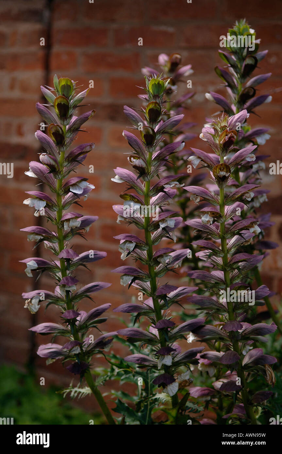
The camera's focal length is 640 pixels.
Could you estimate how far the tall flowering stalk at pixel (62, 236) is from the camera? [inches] Depth: 45 inches.
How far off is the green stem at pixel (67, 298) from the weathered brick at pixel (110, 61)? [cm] It comes to 134 centimeters.
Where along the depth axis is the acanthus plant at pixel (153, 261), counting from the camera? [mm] About 1122 millimeters.
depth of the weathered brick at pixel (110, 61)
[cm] Estimated at 228 centimeters.
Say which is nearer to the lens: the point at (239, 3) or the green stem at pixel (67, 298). It's the green stem at pixel (67, 298).
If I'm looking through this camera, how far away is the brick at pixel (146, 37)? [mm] Its depth is about 2200 millimeters.
